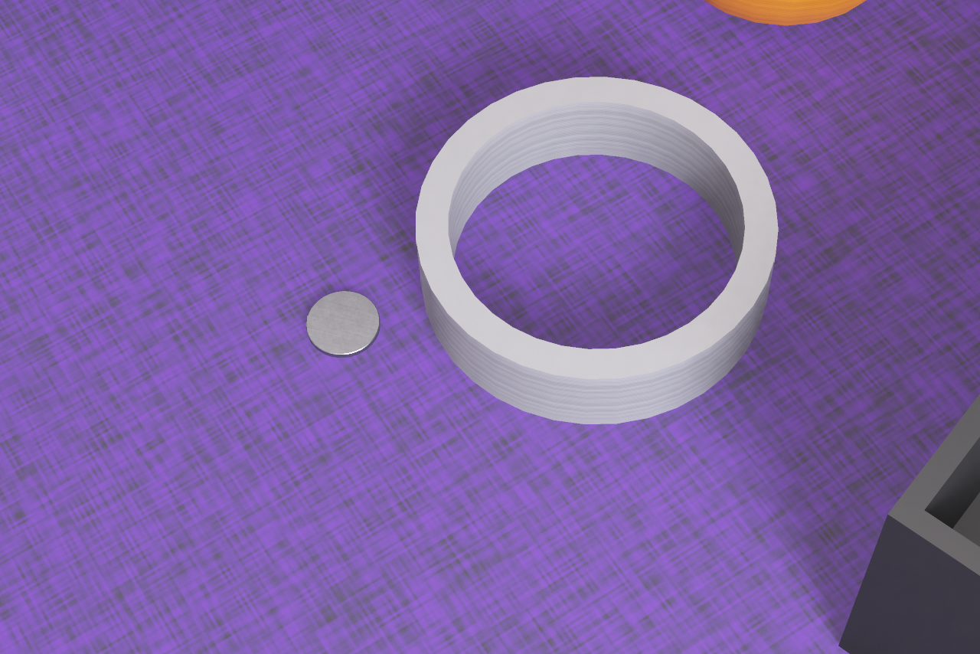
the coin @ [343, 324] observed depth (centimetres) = 48
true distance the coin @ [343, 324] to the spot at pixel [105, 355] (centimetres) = 6
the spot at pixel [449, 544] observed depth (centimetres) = 45
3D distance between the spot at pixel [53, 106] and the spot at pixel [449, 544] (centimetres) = 18
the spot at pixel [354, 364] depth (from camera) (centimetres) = 48
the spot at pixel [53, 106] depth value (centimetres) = 52
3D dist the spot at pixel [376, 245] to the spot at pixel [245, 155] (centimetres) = 5
